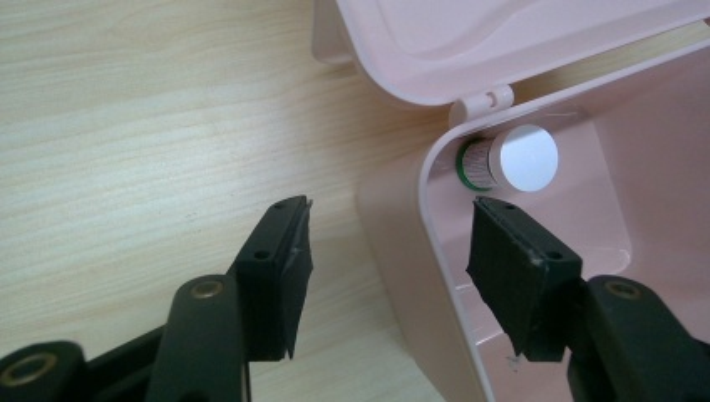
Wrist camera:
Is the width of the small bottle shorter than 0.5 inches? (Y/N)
N

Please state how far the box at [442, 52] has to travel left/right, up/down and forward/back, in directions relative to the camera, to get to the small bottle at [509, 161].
Right 2.1 inches, down 1.6 inches and forward 2.2 inches

